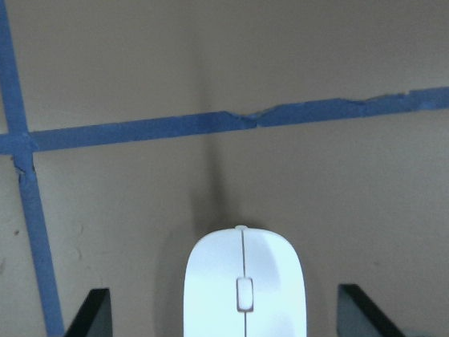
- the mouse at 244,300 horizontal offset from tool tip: Right: 1 cm.
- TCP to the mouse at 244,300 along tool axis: 1 cm.
